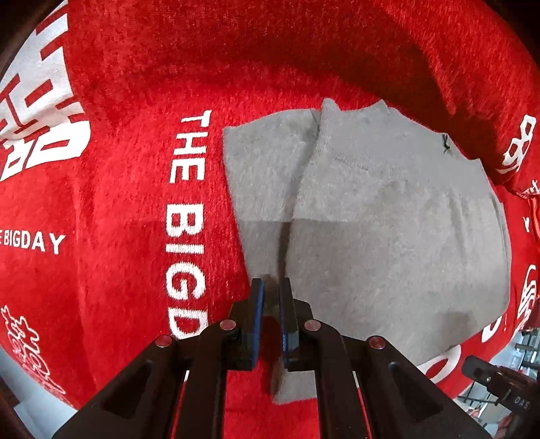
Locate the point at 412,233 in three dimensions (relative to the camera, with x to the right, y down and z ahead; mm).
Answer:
(128, 3, 158)

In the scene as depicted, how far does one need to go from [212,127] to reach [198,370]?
0.20 m

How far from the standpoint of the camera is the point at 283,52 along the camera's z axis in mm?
145

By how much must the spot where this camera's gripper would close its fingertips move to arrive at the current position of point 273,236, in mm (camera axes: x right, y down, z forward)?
(2, -30, 22)

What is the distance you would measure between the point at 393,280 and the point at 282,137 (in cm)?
15.9

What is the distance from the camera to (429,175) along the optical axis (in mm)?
196

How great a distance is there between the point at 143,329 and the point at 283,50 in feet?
0.93

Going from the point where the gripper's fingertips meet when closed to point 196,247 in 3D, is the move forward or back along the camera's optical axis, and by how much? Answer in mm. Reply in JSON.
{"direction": "forward", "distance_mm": 28}

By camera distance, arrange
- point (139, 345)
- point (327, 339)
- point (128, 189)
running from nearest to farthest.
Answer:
point (327, 339) < point (139, 345) < point (128, 189)

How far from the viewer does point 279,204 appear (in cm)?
16.1

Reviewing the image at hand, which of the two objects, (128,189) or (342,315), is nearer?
(342,315)

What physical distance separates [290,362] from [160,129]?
23.7cm

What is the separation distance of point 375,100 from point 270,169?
16.8 cm

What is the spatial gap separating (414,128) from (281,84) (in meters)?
0.19

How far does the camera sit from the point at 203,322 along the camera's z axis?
14.5 cm

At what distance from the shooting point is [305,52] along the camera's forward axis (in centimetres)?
14.4

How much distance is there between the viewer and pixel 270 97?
7.73 inches

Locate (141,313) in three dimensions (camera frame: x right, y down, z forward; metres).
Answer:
(-0.112, 0.072, 0.143)

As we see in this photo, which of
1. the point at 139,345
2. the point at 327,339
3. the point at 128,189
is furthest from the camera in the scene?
the point at 128,189

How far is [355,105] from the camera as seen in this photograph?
0.657 feet

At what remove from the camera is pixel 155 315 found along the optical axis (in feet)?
0.47

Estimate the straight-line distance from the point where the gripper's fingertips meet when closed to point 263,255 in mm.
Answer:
25

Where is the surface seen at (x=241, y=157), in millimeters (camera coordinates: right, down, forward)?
(-25, -61, 166)

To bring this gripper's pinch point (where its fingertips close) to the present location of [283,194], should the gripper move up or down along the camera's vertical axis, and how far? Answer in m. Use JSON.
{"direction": "up", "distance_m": 0.063}

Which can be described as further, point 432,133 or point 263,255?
point 432,133

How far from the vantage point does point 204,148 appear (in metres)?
0.18

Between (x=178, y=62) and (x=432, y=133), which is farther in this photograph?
(x=432, y=133)
